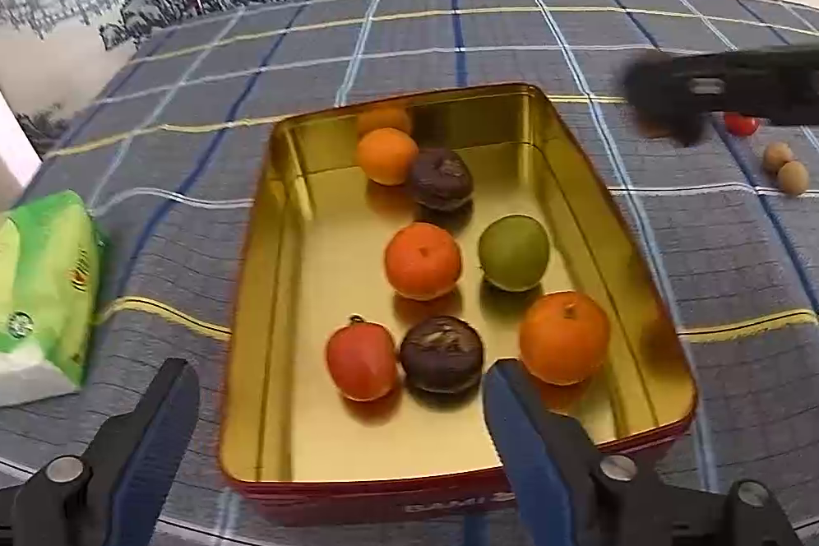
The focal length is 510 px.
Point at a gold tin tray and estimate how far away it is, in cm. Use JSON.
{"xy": [313, 454], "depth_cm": 20.9}
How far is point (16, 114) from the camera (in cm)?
91.0
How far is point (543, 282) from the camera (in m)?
0.251
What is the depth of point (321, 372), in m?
0.240
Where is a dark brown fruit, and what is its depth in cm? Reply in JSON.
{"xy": [441, 353], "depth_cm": 20.9}
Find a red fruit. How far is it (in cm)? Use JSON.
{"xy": [359, 350], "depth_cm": 21.1}
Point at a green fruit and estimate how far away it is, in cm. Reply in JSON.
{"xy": [515, 242], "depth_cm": 23.2}
